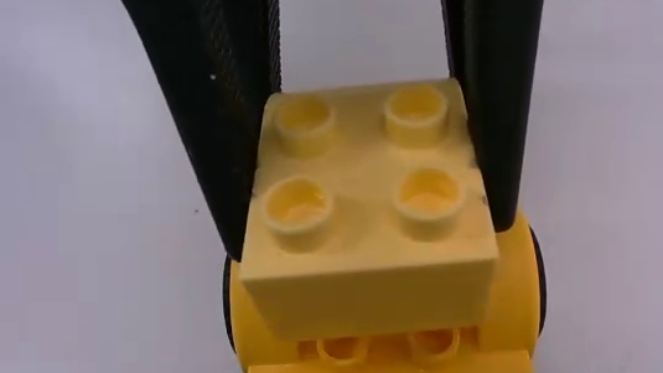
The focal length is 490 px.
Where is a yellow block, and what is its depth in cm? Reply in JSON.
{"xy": [368, 241], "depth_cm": 6.4}
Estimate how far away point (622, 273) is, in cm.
12.1
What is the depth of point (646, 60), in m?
0.172
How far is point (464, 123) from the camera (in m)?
0.075
